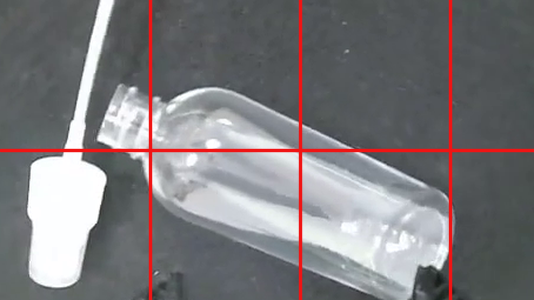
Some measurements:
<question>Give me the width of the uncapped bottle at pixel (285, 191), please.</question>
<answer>That'd be about 4.9 cm.</answer>
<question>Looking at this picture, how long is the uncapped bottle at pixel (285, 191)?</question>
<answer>I'd put the uncapped bottle at pixel (285, 191) at 14.0 cm.</answer>
